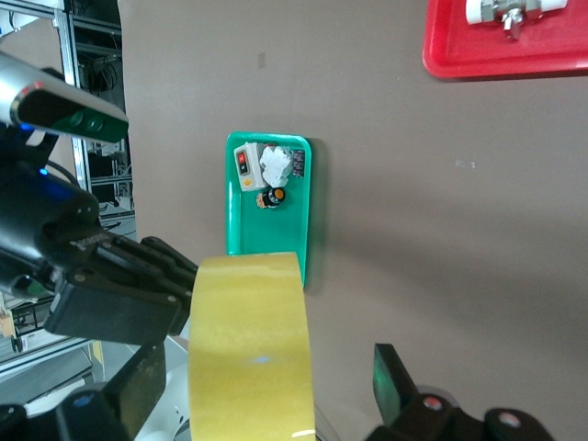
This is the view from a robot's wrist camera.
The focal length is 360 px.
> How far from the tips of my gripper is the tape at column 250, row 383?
17 mm.
